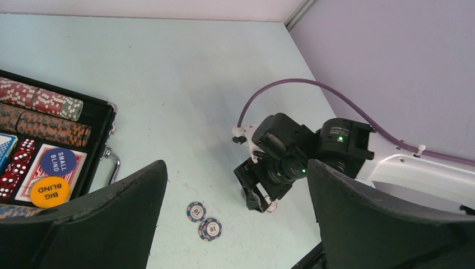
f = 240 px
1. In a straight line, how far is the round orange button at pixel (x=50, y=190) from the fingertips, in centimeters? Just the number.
36.6
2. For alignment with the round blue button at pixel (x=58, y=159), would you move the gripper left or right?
left
